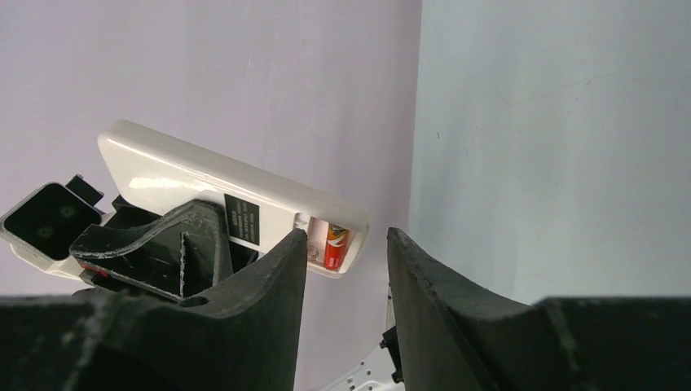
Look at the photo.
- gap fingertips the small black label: 0.053 m
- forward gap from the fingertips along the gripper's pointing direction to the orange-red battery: 0.007 m
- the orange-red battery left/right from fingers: Left 0.005 m
